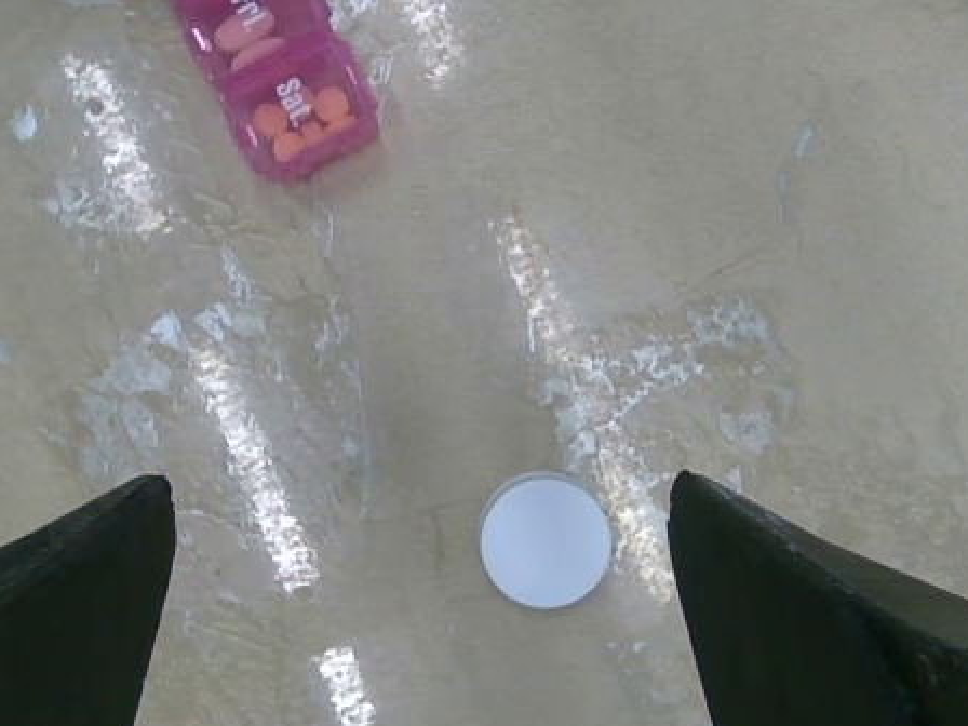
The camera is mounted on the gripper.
[request] Find the true width of the round white cap at pixel column 545, row 541. I need it in centimetres. Round it.
[reply] A gripper closing on the round white cap at pixel column 545, row 541 needs an opening of about 4 centimeters.
[request] Report the depth value at the round white cap at pixel column 545, row 541. I need it in centimetres. Round it.
[reply] The distance from the camera to the round white cap at pixel column 545, row 541 is 25 centimeters.
